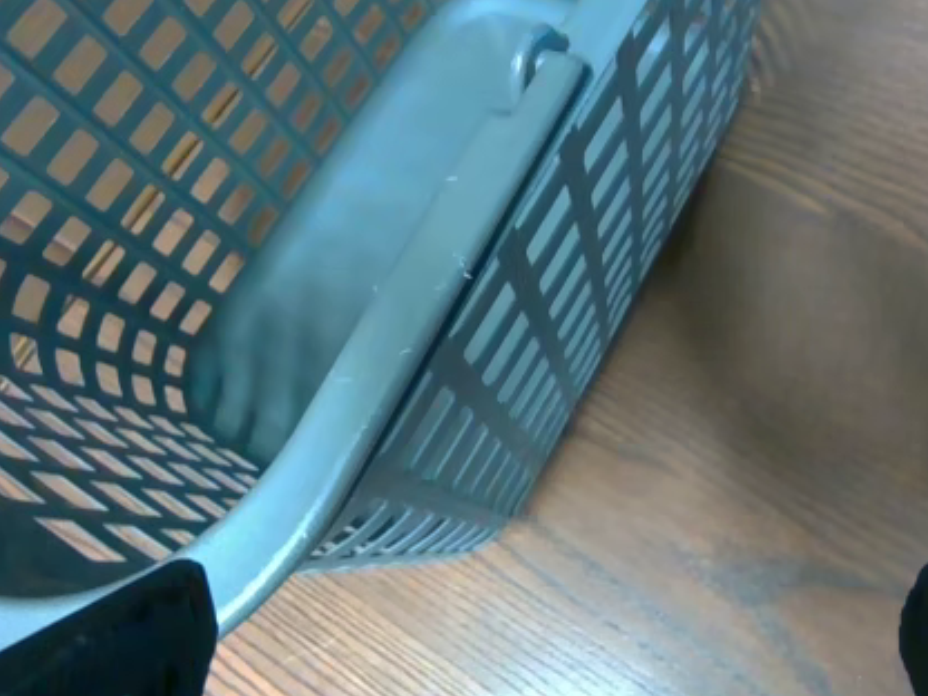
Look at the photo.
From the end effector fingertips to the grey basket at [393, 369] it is 6.2 centimetres.
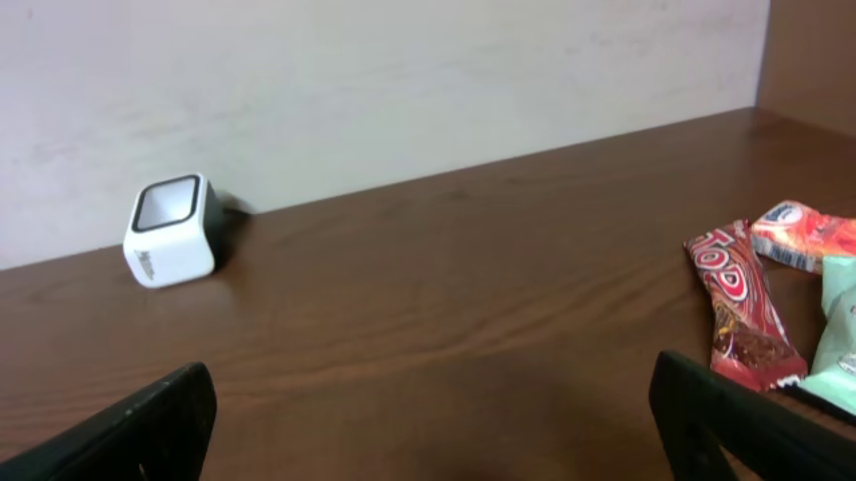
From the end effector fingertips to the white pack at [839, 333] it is 27.9 centimetres.
